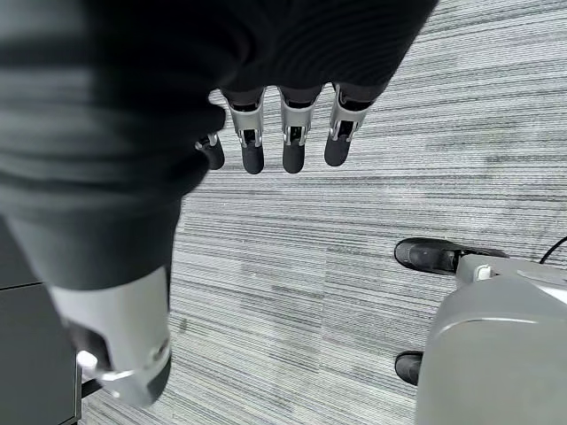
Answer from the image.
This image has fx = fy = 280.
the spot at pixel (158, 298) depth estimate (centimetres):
7.7
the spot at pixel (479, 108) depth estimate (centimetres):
51.8
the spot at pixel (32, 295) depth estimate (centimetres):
61.1
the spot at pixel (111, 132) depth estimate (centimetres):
5.3
